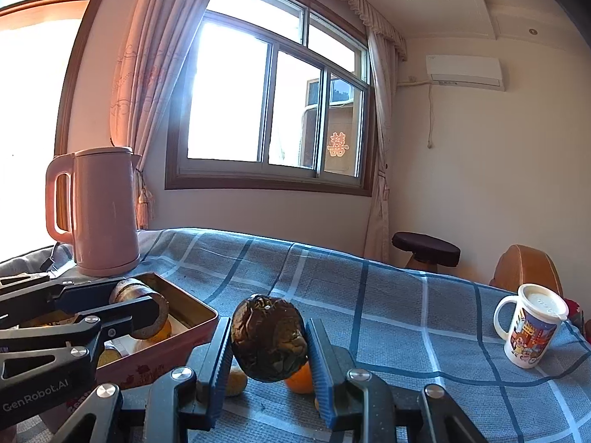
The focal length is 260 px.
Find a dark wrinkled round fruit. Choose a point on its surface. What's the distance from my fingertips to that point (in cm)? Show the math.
Where the fingertips would meet: pixel (269, 329), depth ≈ 12.9 cm
Dark wrinkled round fruit: pixel (265, 328), depth ≈ 10.1 cm
Forward = object depth − fingertip depth = 10.1 − 12.9 = -2.8 cm
Right of the fingertips ≈ -0.2 cm
Down from the fingertips ≈ -0.9 cm
Straight-line distance = √(forward² + right² + down²) = √((-2.8)² + (-0.2)² + (-0.9)²) = 2.9 cm
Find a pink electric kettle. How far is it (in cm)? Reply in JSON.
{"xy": [101, 235], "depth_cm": 38.6}
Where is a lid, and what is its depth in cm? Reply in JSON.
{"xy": [110, 148], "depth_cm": 34.9}
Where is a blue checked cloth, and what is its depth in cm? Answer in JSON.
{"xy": [414, 328], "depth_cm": 31.4}
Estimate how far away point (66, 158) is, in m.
0.328
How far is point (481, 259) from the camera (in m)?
1.680
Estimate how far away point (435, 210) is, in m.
1.987
